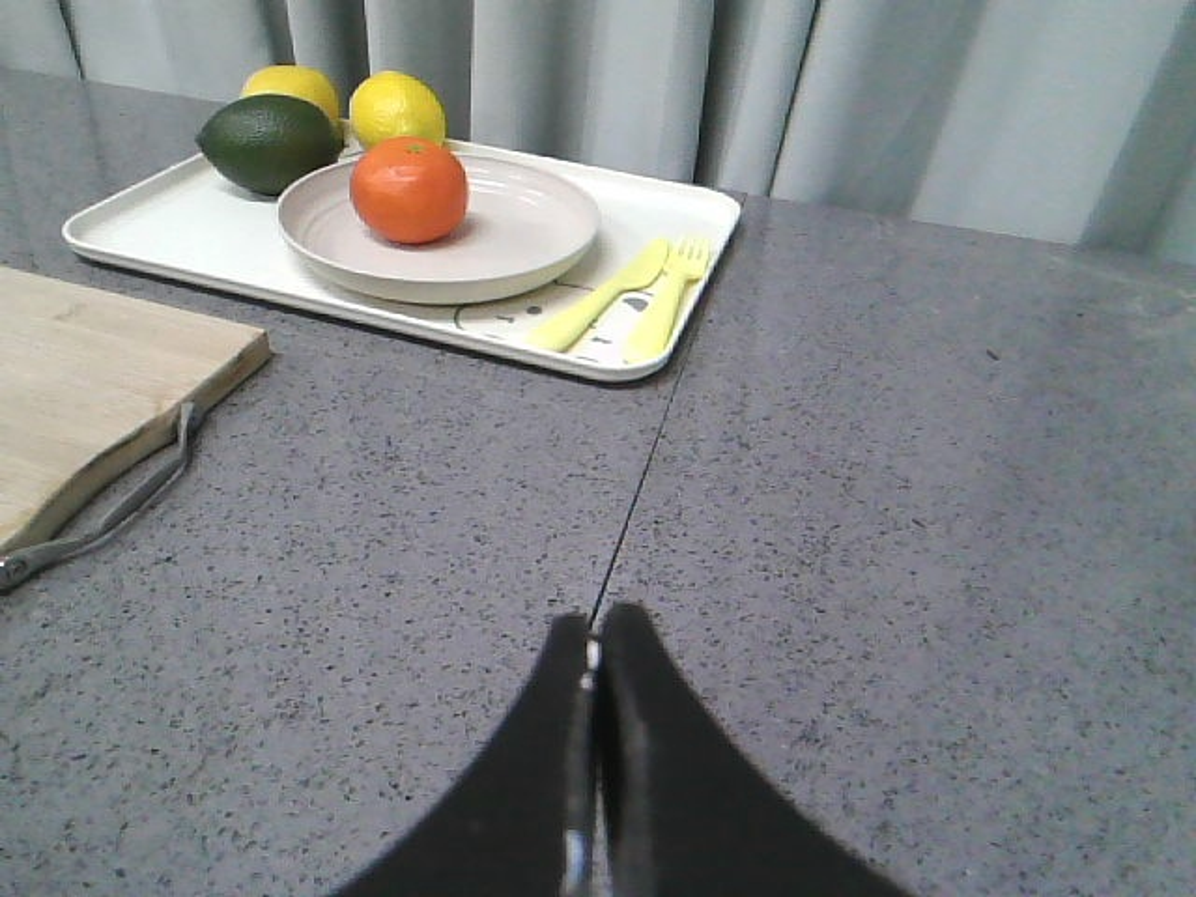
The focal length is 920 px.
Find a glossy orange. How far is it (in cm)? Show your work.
Position in the image: (408, 187)
Edge pixels: (350, 190), (468, 190)
Size in pixels = 468 - 350 = 118 px
True size ≈ 7.1 cm
Depth = focal length · true size / size in pixels = 920 · 7.1 / 118 = 55.4 cm
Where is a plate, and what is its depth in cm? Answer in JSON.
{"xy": [529, 225], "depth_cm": 63.1}
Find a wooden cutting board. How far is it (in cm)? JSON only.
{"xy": [101, 369], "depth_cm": 43.2}
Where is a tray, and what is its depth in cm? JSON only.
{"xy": [184, 225], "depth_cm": 59.0}
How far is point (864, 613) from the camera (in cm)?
36.4
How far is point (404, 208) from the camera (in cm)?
55.3
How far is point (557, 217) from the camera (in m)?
0.63
